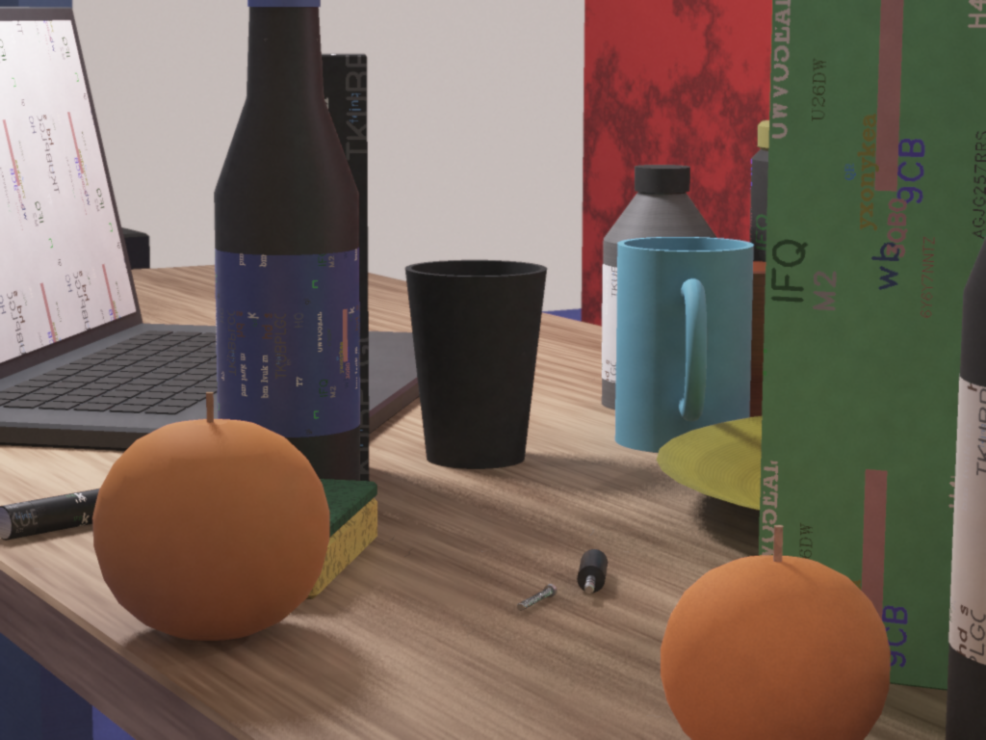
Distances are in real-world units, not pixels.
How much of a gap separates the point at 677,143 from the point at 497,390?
903 mm

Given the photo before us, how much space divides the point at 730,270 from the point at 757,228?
0.13m

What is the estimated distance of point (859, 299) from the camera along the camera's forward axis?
0.68 meters

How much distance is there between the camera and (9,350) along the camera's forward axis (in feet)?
3.93

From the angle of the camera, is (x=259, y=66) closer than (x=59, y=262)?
Yes

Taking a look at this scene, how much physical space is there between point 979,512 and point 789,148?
0.500 ft

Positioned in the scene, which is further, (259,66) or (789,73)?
(259,66)

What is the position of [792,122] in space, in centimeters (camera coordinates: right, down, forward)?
(9.4, -7.8, 67.7)

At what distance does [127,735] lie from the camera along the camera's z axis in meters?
2.54

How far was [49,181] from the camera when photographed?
129.1cm

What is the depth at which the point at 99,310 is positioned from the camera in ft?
4.37

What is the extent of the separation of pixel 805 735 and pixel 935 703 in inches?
4.04

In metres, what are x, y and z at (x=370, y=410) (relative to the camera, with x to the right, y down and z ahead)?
(-0.062, 0.021, 1.096)

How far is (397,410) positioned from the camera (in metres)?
1.15

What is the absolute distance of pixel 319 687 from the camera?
688 millimetres

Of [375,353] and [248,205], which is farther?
[375,353]

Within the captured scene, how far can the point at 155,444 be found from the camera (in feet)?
2.37
